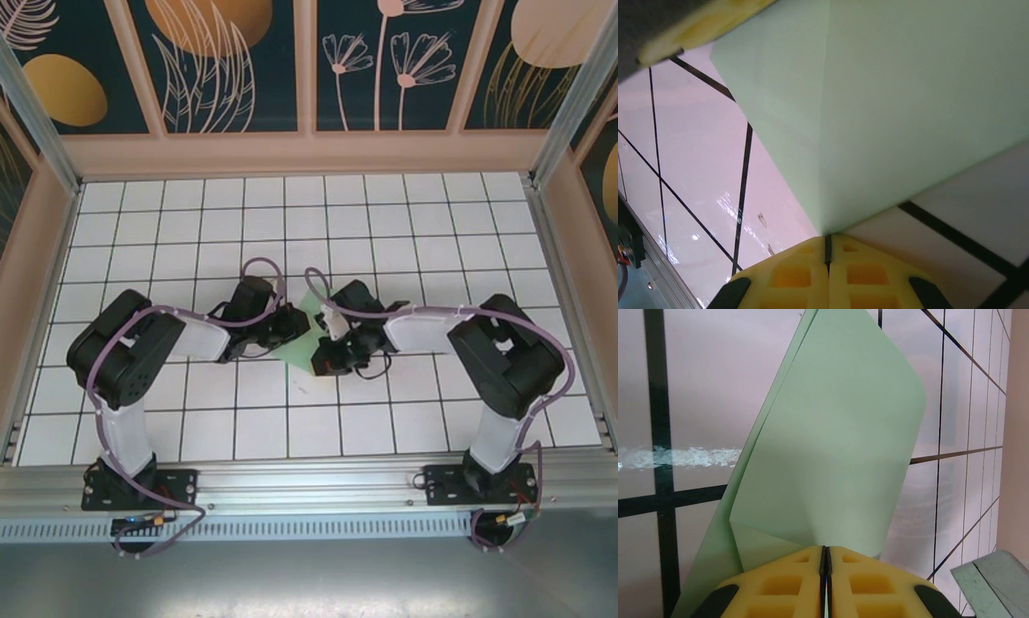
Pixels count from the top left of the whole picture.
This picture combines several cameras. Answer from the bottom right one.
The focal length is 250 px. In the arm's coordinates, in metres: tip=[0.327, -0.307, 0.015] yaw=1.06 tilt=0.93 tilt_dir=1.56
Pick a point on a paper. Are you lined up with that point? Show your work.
Paper: pixel (836, 437)
Where the gripper would land if lowered vertically: (809, 551)
Gap right in the picture ≈ 0.013 m
Gap up in the picture ≈ 0.044 m
Picture right, in the arm's axes = (cos(yaw), sin(yaw)) = (cos(1.06), sin(1.06)) = (0.489, 0.872)
Picture up, in the arm's axes = (-sin(yaw), cos(yaw)) = (-0.872, 0.489)
Move = gap right · picture right + gap up · picture up = 0.013 · (0.489, 0.872) + 0.044 · (-0.872, 0.489) = (-0.032, 0.033) m
Goal = tip + move = (0.327, -0.307) + (-0.032, 0.033) = (0.295, -0.274) m
Length of the move = √((-0.032)² + 0.033²) = 0.046 m
Lined up (within 0.02 m)? 0.046 ≥ 0.02, so no
